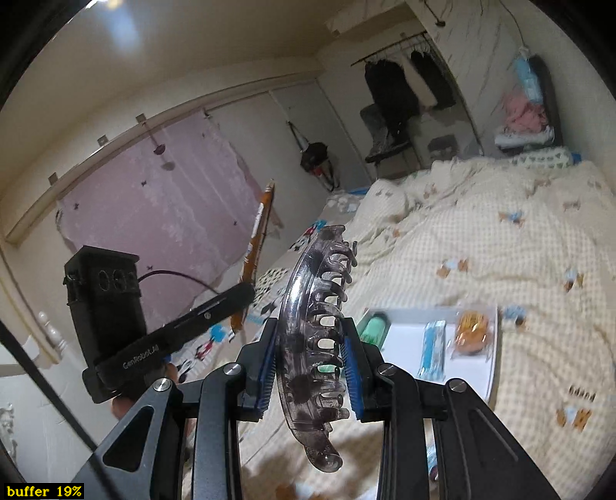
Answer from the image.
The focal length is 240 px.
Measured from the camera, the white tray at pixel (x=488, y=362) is 251 mm away.
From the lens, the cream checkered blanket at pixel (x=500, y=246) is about 385 mm away.
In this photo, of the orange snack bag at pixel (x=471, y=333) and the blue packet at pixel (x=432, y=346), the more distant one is the blue packet.
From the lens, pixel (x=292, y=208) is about 2041 mm away.
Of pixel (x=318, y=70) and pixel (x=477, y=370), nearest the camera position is pixel (x=477, y=370).
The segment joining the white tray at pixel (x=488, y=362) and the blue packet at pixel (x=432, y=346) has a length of 103 mm.
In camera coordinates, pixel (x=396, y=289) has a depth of 505 mm.
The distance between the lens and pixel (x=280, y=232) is 1948 mm.
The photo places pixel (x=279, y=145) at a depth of 1935 mm.
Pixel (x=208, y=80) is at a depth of 1281 mm.
